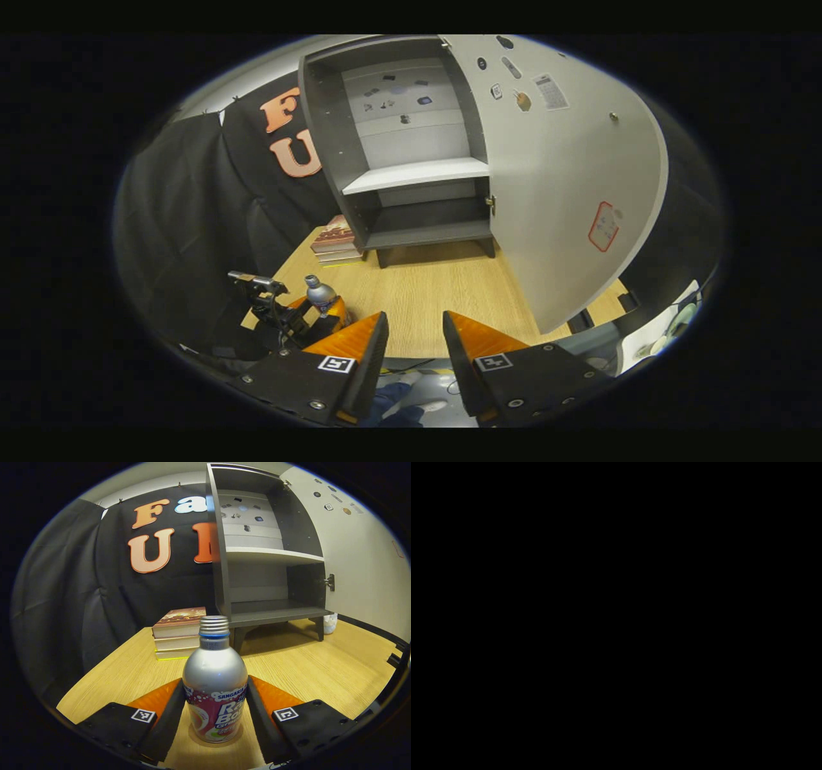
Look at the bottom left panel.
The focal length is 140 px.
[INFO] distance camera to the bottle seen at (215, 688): 9.1 centimeters.
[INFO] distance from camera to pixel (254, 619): 34.0 centimeters.
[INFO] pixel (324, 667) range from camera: 24.1 centimeters.
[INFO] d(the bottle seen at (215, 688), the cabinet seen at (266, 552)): 34.7 centimeters.
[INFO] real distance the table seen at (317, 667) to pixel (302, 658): 6.5 centimeters.
